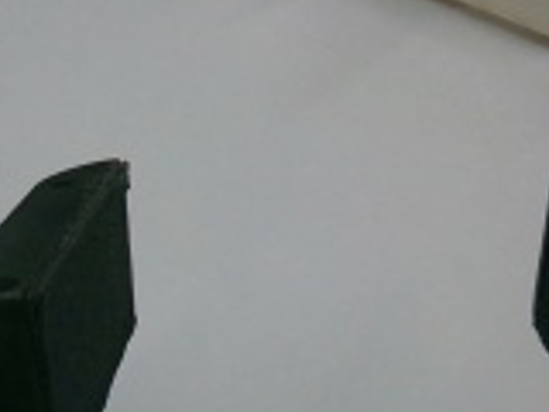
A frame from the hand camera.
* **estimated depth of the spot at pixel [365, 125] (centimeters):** 34.3
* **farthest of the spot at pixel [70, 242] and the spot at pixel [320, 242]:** spot at pixel [320, 242]
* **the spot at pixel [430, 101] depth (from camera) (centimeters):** 36.4
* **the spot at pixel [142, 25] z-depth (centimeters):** 39.3
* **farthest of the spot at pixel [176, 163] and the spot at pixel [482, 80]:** spot at pixel [482, 80]
